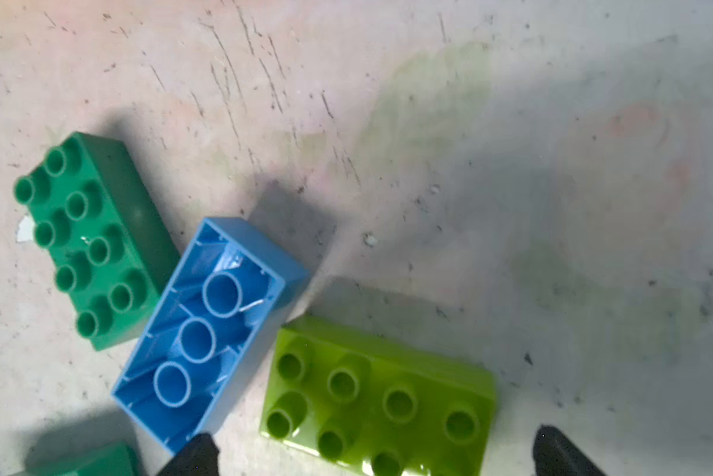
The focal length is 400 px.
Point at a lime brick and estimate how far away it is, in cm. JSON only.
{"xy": [377, 414], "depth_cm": 11.1}
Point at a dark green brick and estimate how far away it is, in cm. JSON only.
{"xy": [95, 240], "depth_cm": 12.9}
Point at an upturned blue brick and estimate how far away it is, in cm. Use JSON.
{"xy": [208, 331], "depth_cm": 12.9}
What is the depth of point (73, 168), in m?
0.133
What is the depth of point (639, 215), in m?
0.112
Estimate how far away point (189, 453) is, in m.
0.083
